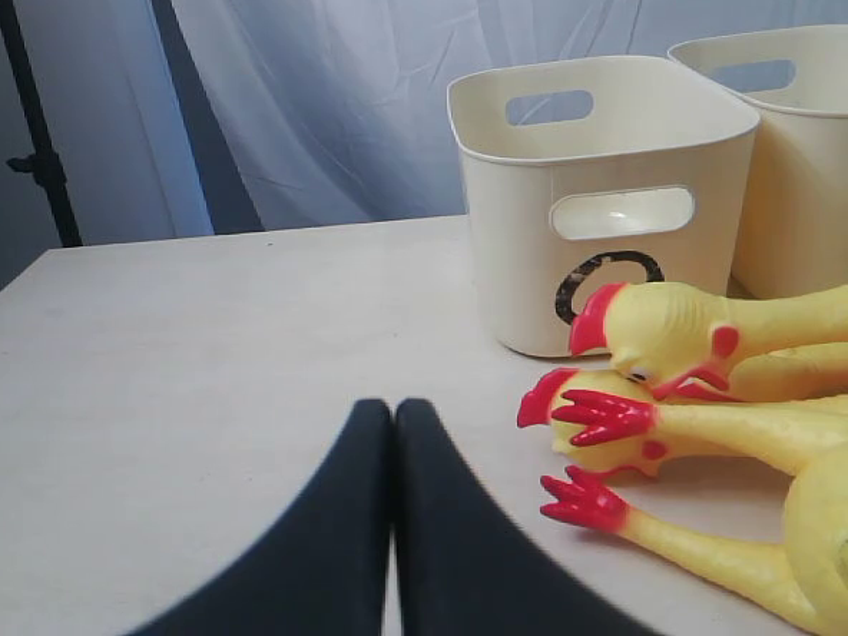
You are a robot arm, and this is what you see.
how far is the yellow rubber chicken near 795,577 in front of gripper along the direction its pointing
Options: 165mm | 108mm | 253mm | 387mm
108mm
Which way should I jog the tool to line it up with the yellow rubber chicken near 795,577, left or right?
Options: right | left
right
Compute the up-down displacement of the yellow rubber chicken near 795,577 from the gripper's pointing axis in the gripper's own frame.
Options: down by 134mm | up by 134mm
down by 134mm
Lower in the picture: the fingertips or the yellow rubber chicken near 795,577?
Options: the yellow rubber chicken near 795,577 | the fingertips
the yellow rubber chicken near 795,577
